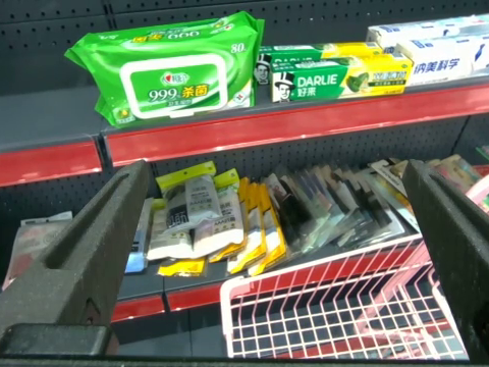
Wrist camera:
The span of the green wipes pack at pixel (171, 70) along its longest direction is 18.2 centimeters.
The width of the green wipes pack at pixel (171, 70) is 10.5 centimeters.
